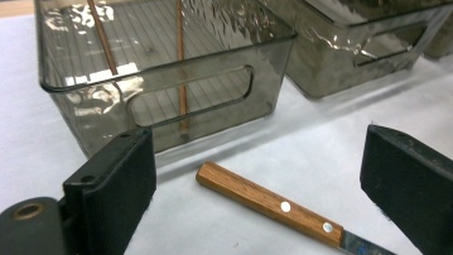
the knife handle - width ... 1.5cm
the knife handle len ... 9.7cm
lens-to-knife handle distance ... 17.3cm
